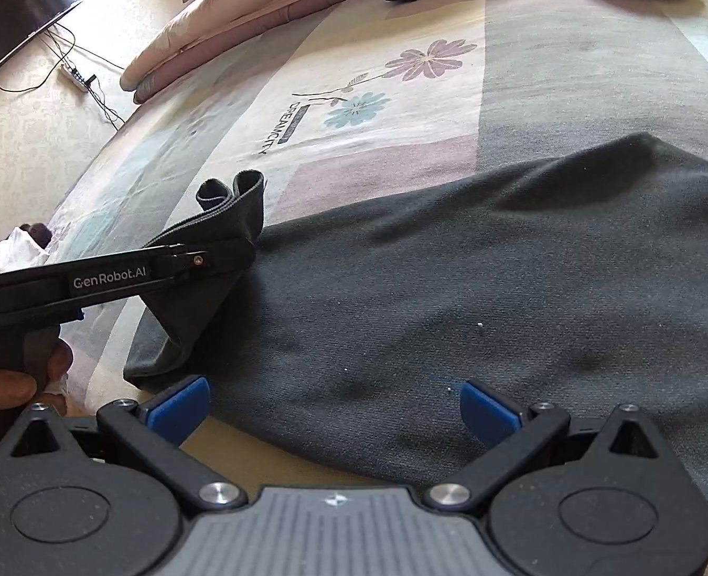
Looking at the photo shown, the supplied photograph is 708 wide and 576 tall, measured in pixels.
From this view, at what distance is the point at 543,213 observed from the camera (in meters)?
0.195

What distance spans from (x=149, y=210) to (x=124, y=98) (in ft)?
5.633

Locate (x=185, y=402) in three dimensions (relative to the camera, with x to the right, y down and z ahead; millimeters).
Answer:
(-51, 35, 108)

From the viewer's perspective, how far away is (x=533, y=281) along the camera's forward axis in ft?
0.581

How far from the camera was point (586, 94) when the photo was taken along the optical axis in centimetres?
24.5

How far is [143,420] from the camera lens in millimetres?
85

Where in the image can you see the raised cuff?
(234,202)

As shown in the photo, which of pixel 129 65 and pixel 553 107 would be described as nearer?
pixel 553 107

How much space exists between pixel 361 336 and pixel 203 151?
1.392 ft

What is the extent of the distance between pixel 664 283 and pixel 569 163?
8.8 cm

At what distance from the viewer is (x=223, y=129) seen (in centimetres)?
51.4

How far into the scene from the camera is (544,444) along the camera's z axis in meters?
0.072

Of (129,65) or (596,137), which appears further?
(129,65)

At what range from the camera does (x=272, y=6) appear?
77.6 centimetres

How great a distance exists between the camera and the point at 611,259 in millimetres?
164

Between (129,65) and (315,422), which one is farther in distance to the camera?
(129,65)

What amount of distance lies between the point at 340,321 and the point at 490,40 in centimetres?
36.1

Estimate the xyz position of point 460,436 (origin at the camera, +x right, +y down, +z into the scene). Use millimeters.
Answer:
(46, 63, 153)

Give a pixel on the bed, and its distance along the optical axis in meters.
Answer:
[586,76], 0.256 meters
